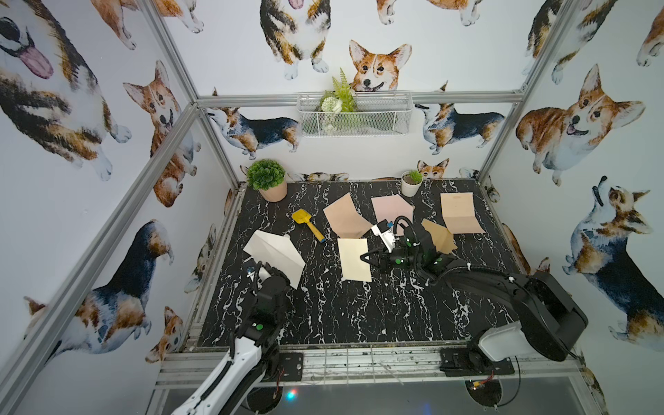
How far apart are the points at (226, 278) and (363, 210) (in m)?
0.60
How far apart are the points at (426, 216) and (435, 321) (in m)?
0.43
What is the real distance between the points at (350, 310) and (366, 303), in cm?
6.0
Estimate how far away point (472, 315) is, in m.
0.85
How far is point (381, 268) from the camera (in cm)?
73.2
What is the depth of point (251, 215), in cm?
111.9
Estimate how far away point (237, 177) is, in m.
1.24
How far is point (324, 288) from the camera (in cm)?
91.1
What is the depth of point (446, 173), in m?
1.27
